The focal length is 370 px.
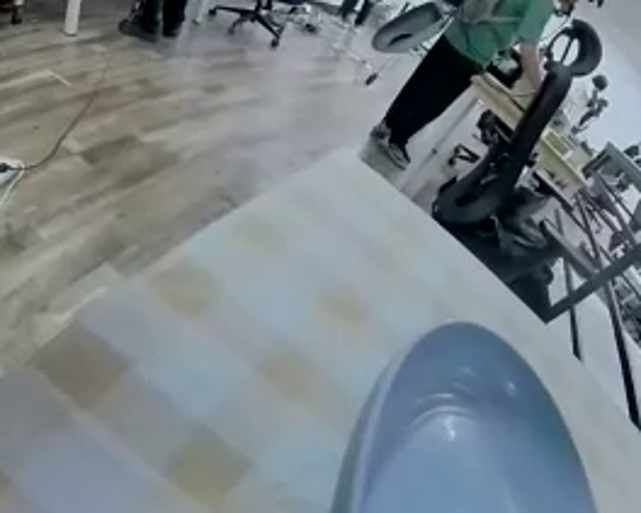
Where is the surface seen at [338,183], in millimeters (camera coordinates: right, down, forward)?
(15, -62, 319)

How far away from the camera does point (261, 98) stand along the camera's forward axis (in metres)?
2.288

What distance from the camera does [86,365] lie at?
13.2cm

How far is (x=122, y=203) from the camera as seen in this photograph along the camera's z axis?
1.237 m

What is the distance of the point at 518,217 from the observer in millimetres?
1215

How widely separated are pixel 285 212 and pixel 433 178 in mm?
2593

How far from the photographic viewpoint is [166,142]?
1583 millimetres

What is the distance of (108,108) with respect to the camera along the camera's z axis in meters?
1.597

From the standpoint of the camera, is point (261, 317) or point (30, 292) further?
point (30, 292)

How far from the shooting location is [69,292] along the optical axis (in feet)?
3.012

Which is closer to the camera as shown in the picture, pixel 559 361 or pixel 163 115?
pixel 559 361

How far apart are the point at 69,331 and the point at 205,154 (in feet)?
5.314

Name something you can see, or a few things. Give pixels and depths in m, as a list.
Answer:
- plate (477, 455): 0.143 m

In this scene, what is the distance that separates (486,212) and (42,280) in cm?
135.2

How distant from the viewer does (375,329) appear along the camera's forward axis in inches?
8.69

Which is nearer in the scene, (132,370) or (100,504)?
(100,504)

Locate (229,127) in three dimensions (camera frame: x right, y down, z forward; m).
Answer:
(-0.450, -0.656, 1.883)

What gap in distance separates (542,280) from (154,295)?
1.439 m
